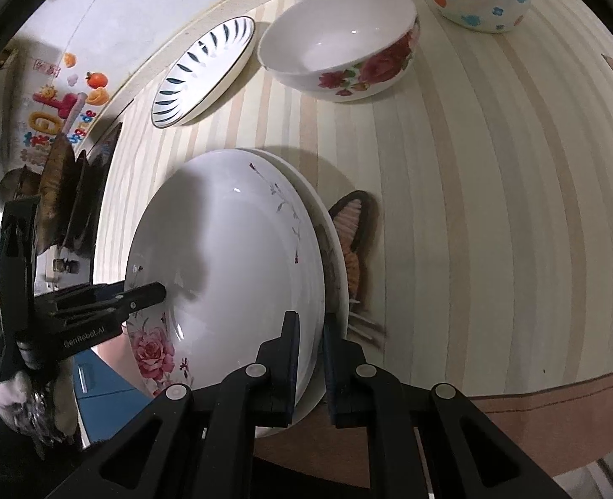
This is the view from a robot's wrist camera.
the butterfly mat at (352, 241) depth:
0.15 m
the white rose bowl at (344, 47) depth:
0.18 m
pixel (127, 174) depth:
0.33 m
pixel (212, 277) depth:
0.18 m
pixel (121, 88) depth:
0.38 m
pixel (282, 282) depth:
0.15 m
